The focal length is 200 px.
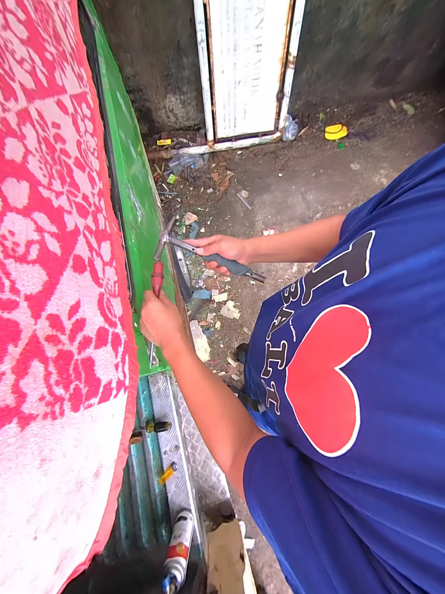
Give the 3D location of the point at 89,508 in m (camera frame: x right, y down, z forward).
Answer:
(-0.160, 0.254, 0.240)

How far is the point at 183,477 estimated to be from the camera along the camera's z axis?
73.4cm

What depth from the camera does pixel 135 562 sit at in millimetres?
691

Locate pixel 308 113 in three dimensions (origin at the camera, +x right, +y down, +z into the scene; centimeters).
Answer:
(75.7, -161.0, 172.3)

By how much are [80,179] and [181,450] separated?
910 mm

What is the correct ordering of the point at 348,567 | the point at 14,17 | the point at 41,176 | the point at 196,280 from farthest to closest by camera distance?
the point at 196,280 > the point at 14,17 > the point at 41,176 > the point at 348,567

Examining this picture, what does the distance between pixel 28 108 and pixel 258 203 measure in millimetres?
1480

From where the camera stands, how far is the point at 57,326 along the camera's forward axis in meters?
0.222

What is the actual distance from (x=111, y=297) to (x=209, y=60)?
6.071 feet

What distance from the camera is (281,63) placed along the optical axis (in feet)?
4.297

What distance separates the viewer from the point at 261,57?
130.0 cm

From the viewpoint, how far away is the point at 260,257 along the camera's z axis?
439mm

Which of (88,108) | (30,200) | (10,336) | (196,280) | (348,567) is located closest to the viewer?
(348,567)

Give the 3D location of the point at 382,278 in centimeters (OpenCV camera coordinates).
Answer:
(14.3, -1.7, 17.6)

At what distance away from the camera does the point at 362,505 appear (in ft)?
0.435

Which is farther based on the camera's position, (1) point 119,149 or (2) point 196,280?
(2) point 196,280

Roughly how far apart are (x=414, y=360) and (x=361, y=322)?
5.4cm

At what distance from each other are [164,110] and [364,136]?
5.559 ft

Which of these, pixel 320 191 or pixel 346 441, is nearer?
pixel 346 441

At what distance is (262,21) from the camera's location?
1.187 m

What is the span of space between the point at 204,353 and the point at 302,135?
2012mm

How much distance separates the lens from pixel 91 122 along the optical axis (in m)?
0.461
